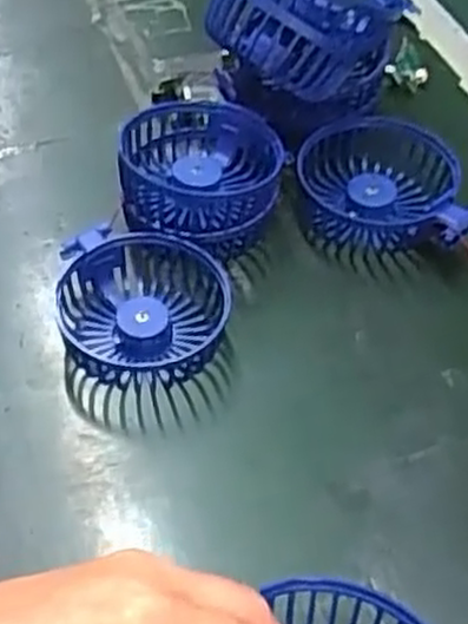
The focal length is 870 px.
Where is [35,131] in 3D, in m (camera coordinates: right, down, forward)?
(-0.129, -0.116, 0.563)

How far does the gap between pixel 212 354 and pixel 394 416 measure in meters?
0.095

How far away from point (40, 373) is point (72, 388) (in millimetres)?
19

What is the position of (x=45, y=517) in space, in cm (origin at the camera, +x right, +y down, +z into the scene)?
(-8.9, 9.7, 39.9)

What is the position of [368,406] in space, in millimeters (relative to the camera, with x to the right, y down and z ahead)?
(66, 47, 438)

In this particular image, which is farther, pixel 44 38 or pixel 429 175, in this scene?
pixel 44 38

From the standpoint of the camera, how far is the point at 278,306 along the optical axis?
0.481 meters

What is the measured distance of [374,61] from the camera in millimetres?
526

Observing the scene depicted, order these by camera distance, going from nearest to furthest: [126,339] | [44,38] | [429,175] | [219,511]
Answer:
1. [219,511]
2. [126,339]
3. [429,175]
4. [44,38]

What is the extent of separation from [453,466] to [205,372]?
12.8 cm

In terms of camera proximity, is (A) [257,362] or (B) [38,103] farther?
(B) [38,103]

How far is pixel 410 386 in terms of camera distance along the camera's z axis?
1.477 ft

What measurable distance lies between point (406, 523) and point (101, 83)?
1.174ft

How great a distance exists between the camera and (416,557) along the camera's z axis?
1.286ft

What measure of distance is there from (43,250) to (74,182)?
0.057 metres

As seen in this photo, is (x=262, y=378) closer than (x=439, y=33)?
Yes

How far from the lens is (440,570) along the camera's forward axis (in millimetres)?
390

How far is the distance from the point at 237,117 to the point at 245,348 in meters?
0.139

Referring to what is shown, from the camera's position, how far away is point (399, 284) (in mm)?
500

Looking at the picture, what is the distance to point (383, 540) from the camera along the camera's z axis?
39.5cm

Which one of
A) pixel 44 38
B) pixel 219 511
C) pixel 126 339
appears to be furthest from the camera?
pixel 44 38

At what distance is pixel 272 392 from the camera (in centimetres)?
44.3

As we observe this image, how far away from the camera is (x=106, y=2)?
0.655 meters
